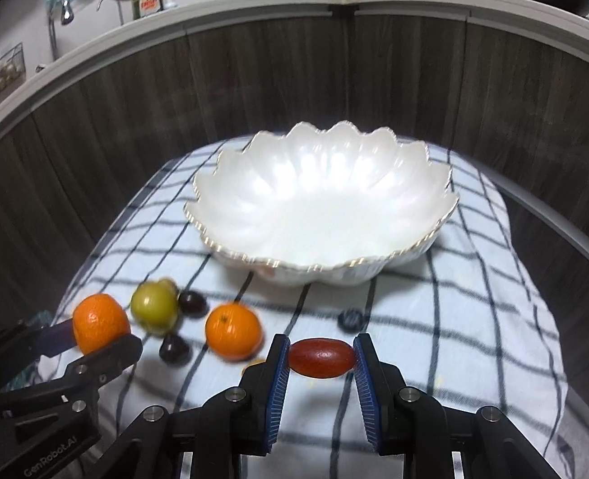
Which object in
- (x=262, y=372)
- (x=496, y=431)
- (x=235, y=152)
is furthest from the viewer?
(x=235, y=152)

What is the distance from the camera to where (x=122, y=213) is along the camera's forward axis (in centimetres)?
39.6

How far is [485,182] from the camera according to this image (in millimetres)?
356

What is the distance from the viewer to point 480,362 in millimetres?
167

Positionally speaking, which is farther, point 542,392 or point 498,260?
point 498,260

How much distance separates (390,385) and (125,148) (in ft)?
2.285

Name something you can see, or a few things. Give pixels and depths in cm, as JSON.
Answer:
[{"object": "red grape tomato", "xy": [321, 358], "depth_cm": 10.7}]

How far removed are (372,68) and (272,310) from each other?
0.703 metres

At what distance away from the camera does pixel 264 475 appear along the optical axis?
0.134m

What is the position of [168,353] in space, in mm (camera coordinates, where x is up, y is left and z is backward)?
(-90, 106, -197)

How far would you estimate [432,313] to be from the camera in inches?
8.33

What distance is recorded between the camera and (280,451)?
5.81 inches

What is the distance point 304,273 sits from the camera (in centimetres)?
19.4

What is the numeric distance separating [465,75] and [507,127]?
0.137 meters

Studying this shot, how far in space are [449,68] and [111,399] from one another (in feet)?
2.477

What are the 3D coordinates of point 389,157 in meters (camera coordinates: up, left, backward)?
(0.110, -0.122, -0.342)

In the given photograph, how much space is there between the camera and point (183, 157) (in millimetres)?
525

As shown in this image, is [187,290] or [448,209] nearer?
[448,209]
